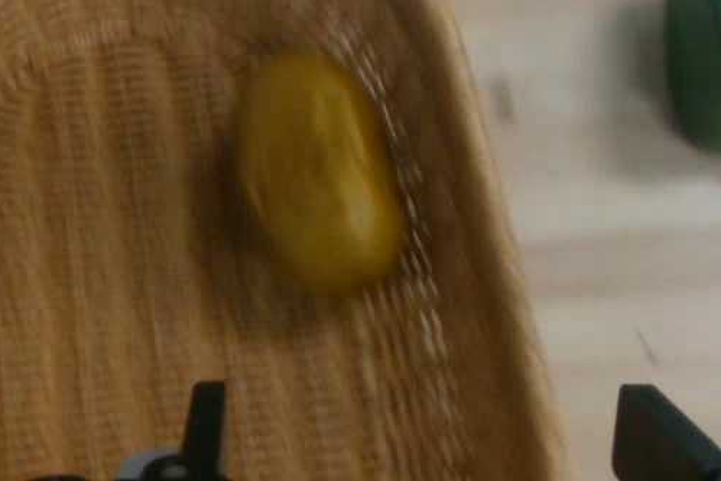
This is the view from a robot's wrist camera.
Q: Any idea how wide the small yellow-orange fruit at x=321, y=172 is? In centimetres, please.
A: 5.2
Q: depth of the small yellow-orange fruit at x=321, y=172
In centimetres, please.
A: 29.5
